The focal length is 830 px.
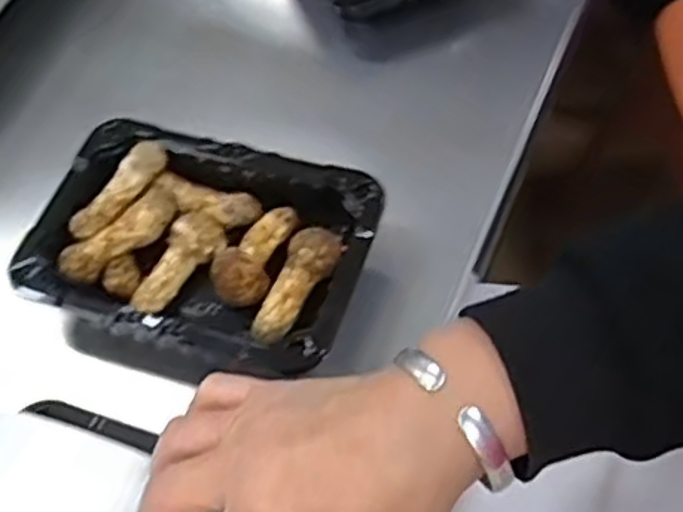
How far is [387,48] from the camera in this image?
584 mm

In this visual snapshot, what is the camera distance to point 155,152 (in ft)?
1.59

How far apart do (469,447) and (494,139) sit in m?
0.39

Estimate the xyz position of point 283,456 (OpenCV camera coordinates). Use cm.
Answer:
(-2.1, 7.2, 29.9)

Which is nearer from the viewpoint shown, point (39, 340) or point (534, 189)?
point (39, 340)

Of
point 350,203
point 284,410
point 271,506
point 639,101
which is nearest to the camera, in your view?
point 271,506

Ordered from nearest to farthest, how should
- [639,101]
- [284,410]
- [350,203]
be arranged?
[284,410], [350,203], [639,101]

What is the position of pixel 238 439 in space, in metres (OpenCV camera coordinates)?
(-0.040, 0.072, 0.325)

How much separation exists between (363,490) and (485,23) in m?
0.41

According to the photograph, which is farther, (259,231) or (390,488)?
(259,231)

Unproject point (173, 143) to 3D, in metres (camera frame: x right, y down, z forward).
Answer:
(-0.100, -0.067, 0.498)

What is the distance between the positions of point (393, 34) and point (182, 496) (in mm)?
368

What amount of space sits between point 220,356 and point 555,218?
82.9cm

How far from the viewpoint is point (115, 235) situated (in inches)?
18.53

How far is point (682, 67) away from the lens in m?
0.78

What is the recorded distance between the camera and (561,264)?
0.32 metres

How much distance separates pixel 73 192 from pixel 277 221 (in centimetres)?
12.2

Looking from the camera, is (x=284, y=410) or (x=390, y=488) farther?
(x=284, y=410)

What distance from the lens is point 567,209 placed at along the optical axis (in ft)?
3.91

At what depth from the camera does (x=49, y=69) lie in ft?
2.05

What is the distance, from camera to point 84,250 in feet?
1.54

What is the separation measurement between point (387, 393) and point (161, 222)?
222 mm

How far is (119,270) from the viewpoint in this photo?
0.48 meters
